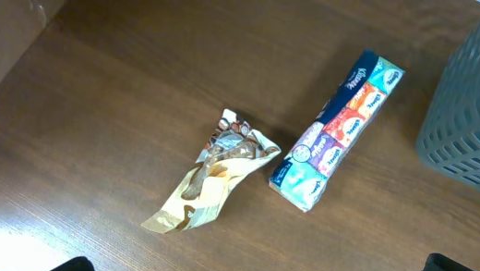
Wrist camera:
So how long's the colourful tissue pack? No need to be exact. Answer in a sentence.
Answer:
Measured along its longest side, the colourful tissue pack is about 27 centimetres.
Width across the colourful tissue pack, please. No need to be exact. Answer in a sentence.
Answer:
The width of the colourful tissue pack is 6 centimetres.
